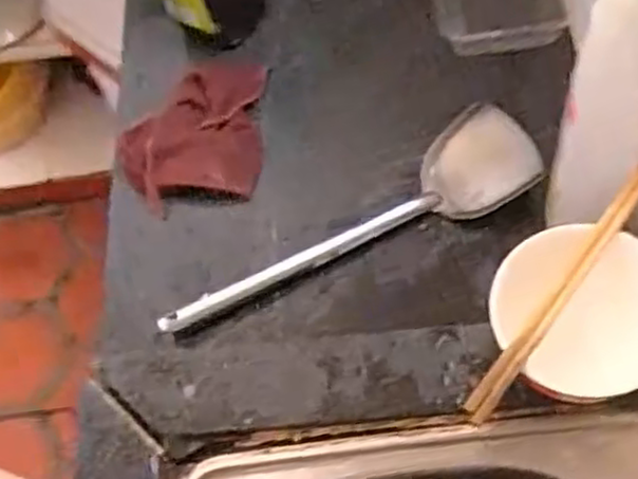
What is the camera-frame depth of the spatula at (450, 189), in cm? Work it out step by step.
Edges: (175, 336), (509, 114)
Actual size parallel to the image plane ≈ 34.5 cm
Apparent size = √((509 − 175)² + (336 − 114)²) = 401 px
Focal length ≈ 760 px
Distance = focal length × actual size ÷ apparent size = 760 × 34.5 ÷ 401 = 65.4 cm
